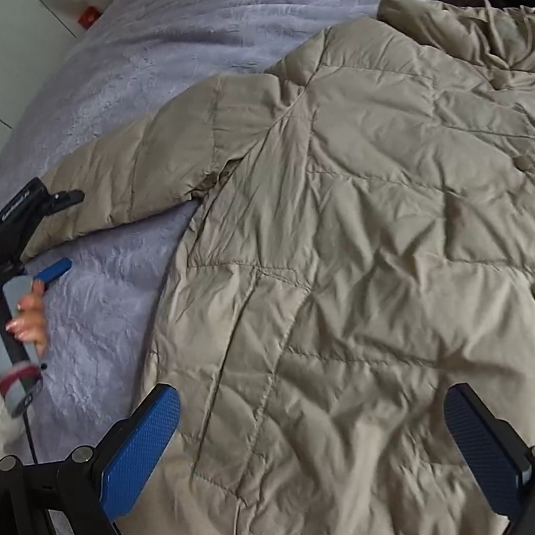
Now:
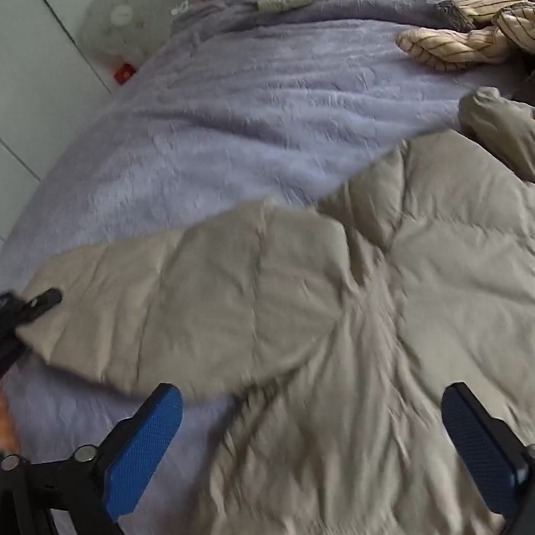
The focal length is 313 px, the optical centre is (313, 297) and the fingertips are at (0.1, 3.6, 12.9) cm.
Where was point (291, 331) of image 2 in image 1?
[239, 138]
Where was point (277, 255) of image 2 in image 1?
[229, 98]
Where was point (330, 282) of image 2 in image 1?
[266, 106]
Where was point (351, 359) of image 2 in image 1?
[279, 145]
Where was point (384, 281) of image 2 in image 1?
[304, 101]
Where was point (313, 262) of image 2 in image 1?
[254, 98]
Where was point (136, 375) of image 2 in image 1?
[131, 204]
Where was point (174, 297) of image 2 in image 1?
[154, 144]
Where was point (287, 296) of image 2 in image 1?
[236, 118]
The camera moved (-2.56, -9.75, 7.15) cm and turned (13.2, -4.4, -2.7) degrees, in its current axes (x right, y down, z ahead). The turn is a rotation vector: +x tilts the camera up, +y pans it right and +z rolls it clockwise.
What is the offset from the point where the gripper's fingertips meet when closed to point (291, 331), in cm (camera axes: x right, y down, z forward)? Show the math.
Match in image 1: (239, 138)
Lens distortion: too large to triangulate
Depth by eye ≈ 18.6 cm
Right of the camera = (x − centre x) × depth ÷ focal length = (291 − 313) × 18.6 ÷ 313 = -1.3 cm
Down from the camera = (y − centre y) × depth ÷ focal length = (331 − 297) × 18.6 ÷ 313 = 2.0 cm
From the fingertips = (right, down, depth) − fingertips = (-1.3, 2.0, 18.6) − (0.1, 3.6, 12.9) = (-1.4, -1.6, 5.7) cm
Between the fingers? no
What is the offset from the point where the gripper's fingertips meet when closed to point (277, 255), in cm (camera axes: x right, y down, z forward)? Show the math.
Match in image 1: (229, 98)
Lens distortion: too large to triangulate
Depth by eye ≈ 21.1 cm
Right of the camera = (x − centre x) × depth ÷ focal length = (277 − 313) × 21.1 ÷ 313 = -2.4 cm
Down from the camera = (y − centre y) × depth ÷ focal length = (255 − 297) × 21.1 ÷ 313 = -2.8 cm
From the fingertips = (right, down, depth) − fingertips = (-2.4, -2.8, 21.1) − (0.1, 3.6, 12.9) = (-2.5, -6.4, 8.2) cm
Between the fingers? no
